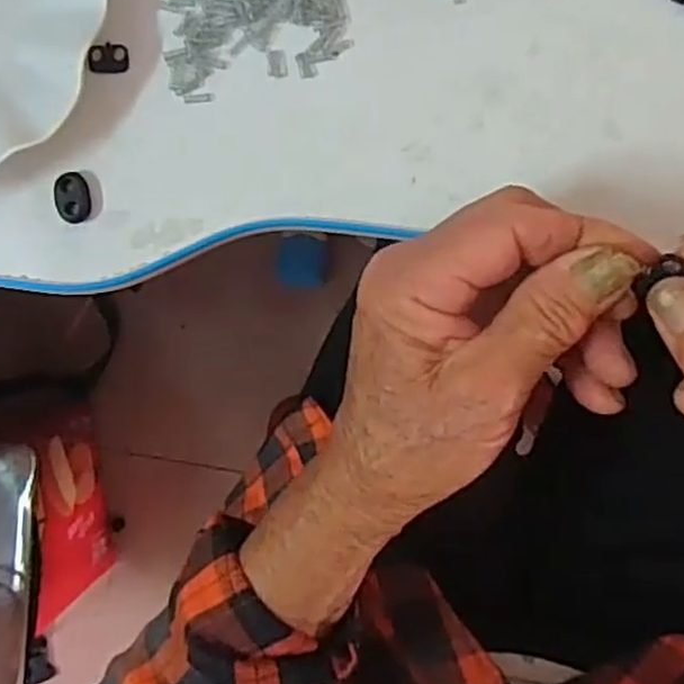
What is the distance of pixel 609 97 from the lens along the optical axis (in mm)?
309

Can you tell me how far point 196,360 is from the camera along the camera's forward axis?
1.012 m

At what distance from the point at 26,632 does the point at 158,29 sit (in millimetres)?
529

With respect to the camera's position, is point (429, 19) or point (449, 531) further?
point (449, 531)

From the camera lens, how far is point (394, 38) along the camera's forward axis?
0.316 m

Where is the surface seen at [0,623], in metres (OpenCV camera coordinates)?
(-0.262, 0.214, 0.602)

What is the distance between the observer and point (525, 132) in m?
0.314

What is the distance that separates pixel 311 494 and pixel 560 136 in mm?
169

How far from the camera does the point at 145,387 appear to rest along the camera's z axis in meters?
0.993

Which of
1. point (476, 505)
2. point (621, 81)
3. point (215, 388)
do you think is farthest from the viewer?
point (215, 388)

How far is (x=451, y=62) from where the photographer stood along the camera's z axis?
12.43 inches

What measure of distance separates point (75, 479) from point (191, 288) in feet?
0.892

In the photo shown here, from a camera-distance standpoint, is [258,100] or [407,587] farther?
[407,587]

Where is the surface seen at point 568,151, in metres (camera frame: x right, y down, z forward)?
(0.089, -0.076, 0.312)

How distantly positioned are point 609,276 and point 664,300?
1.6 centimetres

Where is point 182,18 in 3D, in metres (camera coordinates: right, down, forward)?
(-0.068, -0.139, 0.319)

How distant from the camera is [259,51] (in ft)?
1.043

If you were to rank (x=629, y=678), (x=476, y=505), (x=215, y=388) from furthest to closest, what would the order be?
(x=215, y=388), (x=476, y=505), (x=629, y=678)

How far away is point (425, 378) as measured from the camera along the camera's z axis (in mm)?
246

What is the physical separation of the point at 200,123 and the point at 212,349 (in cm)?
71.2

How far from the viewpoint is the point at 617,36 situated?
309 millimetres

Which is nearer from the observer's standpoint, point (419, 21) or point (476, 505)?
point (419, 21)
